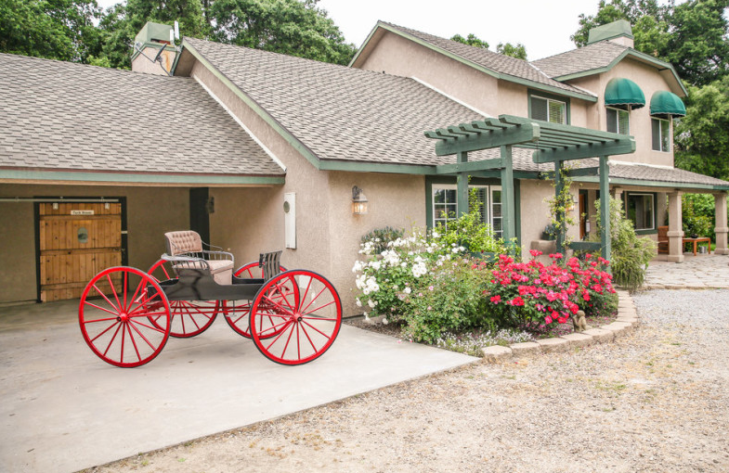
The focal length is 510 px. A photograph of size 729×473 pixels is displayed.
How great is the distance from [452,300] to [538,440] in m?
2.85

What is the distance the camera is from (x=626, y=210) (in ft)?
58.3

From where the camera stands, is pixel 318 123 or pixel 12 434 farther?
pixel 318 123

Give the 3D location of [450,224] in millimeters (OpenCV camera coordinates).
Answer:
(1459, -196, 8645)

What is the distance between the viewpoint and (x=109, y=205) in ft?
36.0

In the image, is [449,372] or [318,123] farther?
[318,123]

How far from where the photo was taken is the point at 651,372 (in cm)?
547

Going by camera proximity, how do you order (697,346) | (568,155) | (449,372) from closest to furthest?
1. (449,372)
2. (697,346)
3. (568,155)

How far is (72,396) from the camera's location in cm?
479

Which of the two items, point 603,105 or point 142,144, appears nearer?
point 142,144

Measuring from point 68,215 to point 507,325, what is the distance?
8.92 m

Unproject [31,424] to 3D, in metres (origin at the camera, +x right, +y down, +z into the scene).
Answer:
(-2.71, 1.53, 4.15)

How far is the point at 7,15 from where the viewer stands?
2093cm

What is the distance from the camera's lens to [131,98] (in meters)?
10.3

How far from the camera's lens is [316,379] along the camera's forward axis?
5.23 meters

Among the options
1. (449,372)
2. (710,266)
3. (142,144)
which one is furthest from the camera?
(710,266)

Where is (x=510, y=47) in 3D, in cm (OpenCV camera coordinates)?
(941, -1219, 3302)

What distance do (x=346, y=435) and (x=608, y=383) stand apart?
2.84m

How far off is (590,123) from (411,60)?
5.61 meters

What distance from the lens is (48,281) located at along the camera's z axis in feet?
33.9

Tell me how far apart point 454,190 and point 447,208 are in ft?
1.45

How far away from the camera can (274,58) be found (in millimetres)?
12494

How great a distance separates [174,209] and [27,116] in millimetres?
3921
